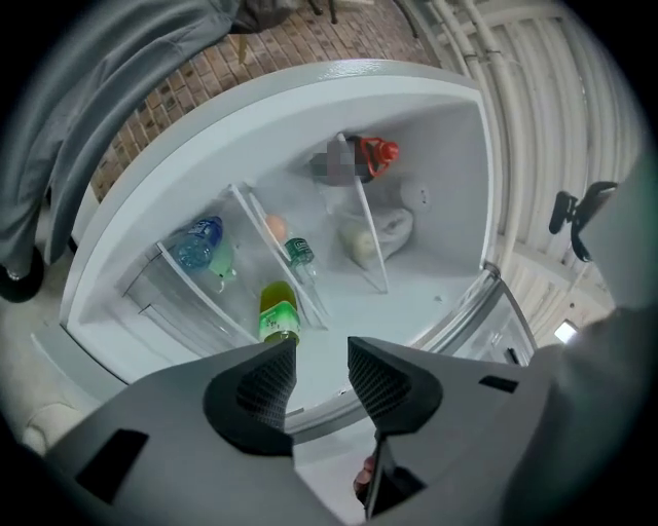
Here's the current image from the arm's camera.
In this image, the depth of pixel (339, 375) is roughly 30.9 cm.
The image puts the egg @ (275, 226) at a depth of 27.8 cm.
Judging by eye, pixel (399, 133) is 31.3 cm from the camera.
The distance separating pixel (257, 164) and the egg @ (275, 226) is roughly 11.3 cm.
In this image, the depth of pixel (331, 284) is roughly 56.8 cm.
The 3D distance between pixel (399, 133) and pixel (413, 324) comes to 48.6 cm.
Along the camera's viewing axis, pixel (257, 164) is 19.4 cm out.
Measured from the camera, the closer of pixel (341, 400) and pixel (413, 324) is pixel (341, 400).
